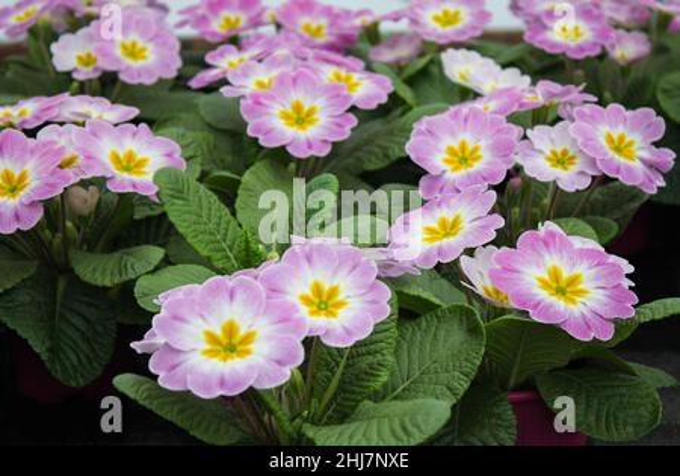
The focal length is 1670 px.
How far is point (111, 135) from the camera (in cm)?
59.0
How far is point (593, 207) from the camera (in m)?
0.628
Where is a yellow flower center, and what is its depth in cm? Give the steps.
Pixel: (228, 342)
Edges: (201, 351), (254, 339)
Size in the image = √((254 − 201)² + (351 − 339)²) = 54 px
Real size ≈ 1.5 cm
Depth = focal length × real size / size in the image = 1670 × 1.5 / 54 = 46.4 cm
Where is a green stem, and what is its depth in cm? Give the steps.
Pixel: (333, 386)
Edges: (319, 414), (348, 349)
Size in the image = √((348 − 319)² + (414 − 349)²) = 71 px
Real size ≈ 2.2 cm
Depth = focal length × real size / size in the image = 1670 × 2.2 / 71 = 51.7 cm
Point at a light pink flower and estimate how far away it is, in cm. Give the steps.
Pixel: (224, 339)
Edges: (133, 345), (304, 334)
Size in the image = √((304 − 133)² + (345 − 334)²) = 171 px
Real size ≈ 4.8 cm
Depth = focal length × real size / size in the image = 1670 × 4.8 / 171 = 46.9 cm
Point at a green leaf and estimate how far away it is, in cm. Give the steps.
Pixel: (384, 425)
Edges: (307, 435), (449, 414)
Size in the image = √((449 − 307)² + (435 − 414)²) = 144 px
Real size ≈ 4.0 cm
Depth = focal length × real size / size in the image = 1670 × 4.0 / 144 = 46.4 cm
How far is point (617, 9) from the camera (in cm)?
75.5
